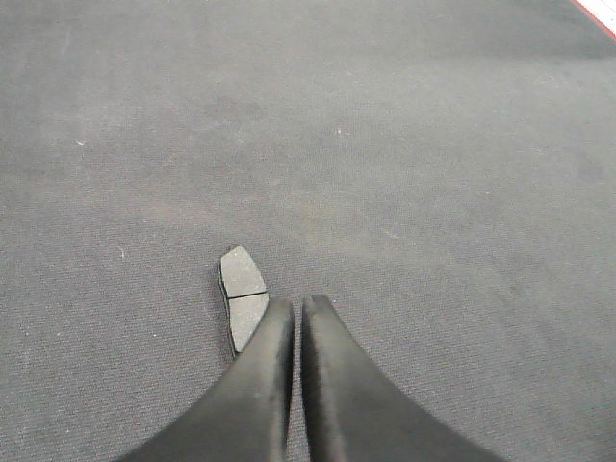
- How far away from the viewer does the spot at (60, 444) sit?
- approximately 0.309 m
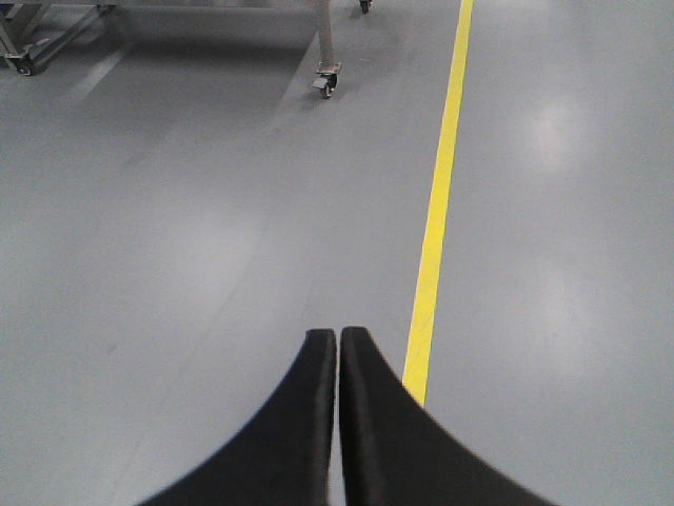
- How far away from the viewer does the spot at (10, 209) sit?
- approximately 1.745 m
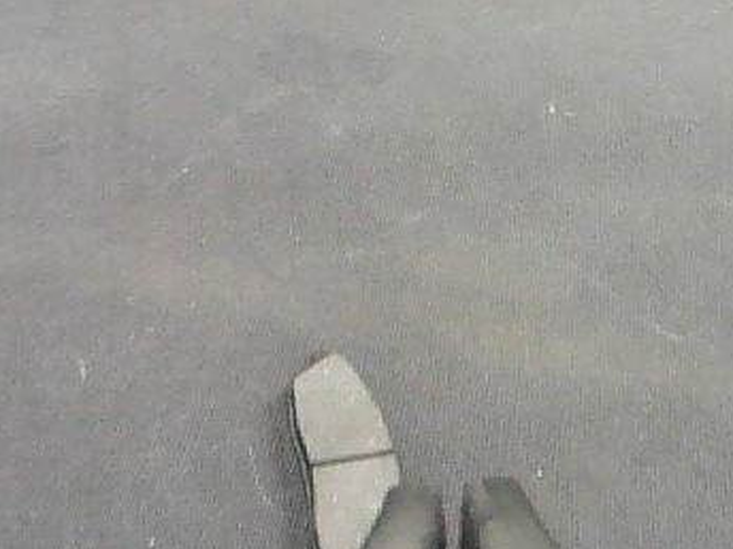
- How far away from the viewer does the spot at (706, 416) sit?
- approximately 0.440 m
